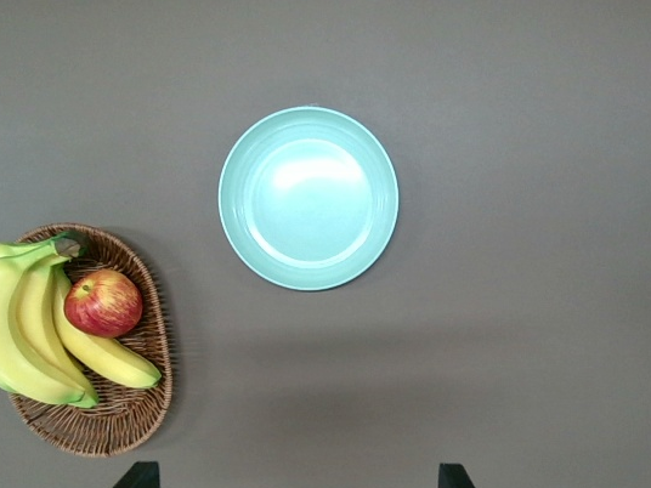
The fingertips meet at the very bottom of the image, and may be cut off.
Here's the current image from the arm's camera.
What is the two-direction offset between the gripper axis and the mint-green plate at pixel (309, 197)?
15 mm left, 140 mm up
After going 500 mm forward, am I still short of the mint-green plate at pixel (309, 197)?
no
